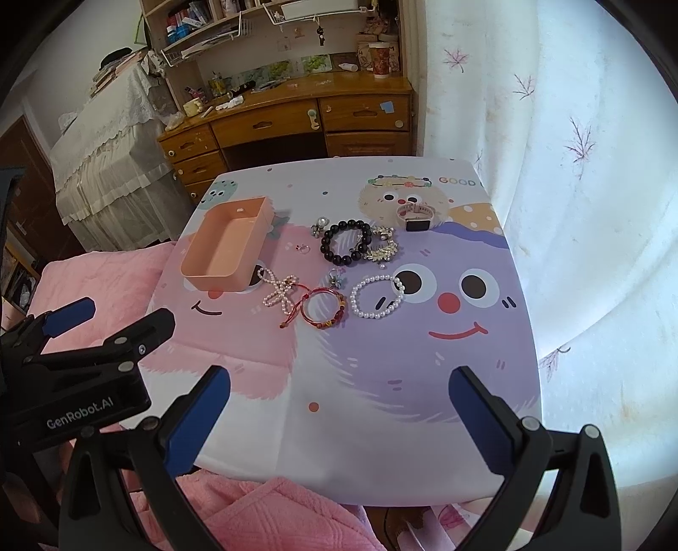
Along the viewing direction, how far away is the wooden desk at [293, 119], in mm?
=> Its depth is about 848 mm.
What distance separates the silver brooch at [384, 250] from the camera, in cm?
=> Maybe 38.7 cm.
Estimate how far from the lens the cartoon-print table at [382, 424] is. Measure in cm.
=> Maybe 27.6 cm.
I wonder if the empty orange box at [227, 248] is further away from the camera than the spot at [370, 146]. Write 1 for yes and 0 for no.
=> 0
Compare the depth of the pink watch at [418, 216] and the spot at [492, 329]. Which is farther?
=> That would be the pink watch at [418, 216].
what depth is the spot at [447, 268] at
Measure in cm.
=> Approximately 37.2 cm.
